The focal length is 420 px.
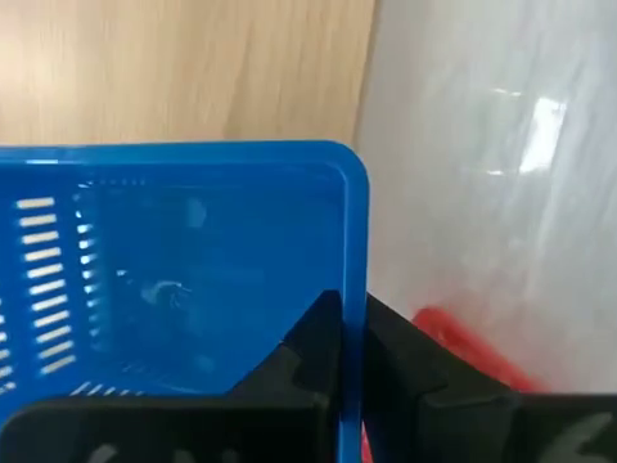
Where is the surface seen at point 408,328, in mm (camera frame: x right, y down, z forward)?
(20, 19, 81)

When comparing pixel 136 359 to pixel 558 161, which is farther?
pixel 558 161

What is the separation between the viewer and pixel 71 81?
39.6cm

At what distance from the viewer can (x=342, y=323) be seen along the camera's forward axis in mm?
86

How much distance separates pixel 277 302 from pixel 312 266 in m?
0.023

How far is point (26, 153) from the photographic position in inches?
4.20

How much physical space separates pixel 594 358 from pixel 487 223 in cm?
13.0

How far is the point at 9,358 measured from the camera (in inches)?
6.85

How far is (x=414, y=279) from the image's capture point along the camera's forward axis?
338 mm

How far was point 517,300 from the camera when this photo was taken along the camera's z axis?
12.59 inches

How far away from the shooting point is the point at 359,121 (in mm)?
332

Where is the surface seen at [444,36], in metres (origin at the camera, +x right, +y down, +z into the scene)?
(0.099, -0.143, 0.305)

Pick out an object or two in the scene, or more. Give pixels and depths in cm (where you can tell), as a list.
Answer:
- blue basket [151, 283]: 19.5 cm
- red basket [458, 341]

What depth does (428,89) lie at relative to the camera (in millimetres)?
315

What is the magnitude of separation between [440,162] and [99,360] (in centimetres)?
26.3

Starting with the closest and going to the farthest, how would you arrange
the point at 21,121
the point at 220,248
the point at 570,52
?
the point at 220,248 → the point at 570,52 → the point at 21,121

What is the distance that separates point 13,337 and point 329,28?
0.291 m

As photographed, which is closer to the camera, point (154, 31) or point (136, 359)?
point (136, 359)
